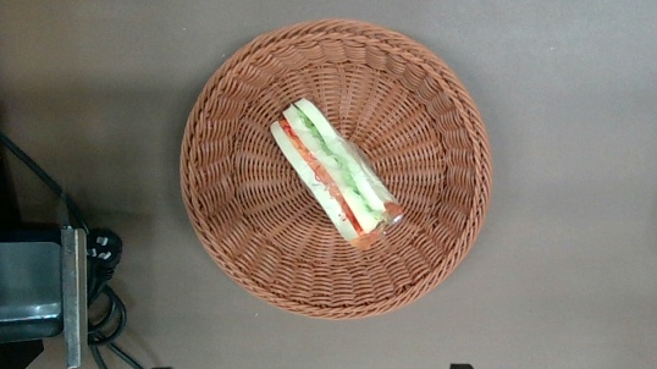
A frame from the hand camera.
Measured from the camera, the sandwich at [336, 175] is 414 mm away.
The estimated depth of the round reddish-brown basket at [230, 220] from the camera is 483 mm.
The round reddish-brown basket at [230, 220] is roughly 288 mm across.
